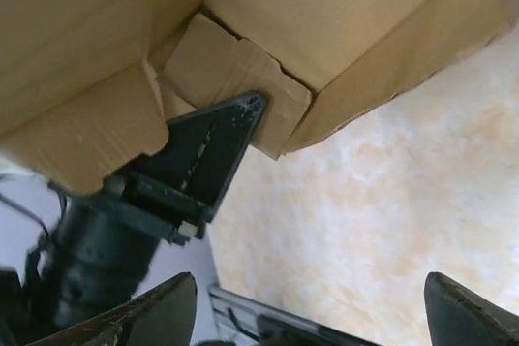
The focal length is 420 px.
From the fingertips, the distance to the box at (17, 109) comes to 14.8 cm.
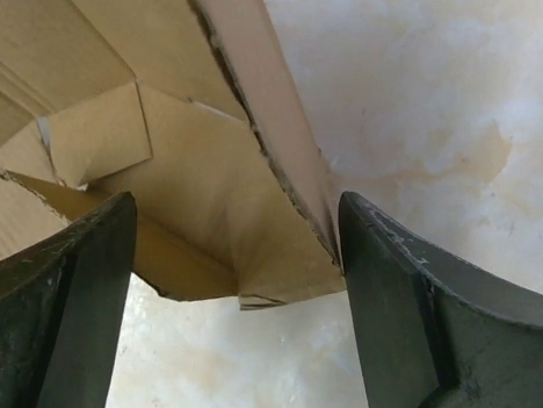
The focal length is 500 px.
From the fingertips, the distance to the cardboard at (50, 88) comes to 8.9 cm.
